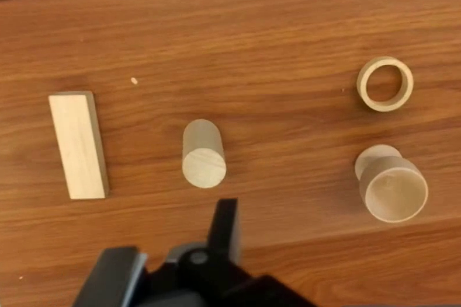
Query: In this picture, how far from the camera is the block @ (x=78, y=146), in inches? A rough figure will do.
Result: 14 inches.
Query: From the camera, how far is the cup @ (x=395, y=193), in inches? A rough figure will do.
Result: 13 inches.
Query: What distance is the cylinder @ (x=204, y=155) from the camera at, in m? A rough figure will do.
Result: 0.31 metres.
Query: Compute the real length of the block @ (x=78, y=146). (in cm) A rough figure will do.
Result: 9 centimetres.
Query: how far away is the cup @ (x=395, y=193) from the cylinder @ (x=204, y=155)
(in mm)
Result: 152 millimetres.
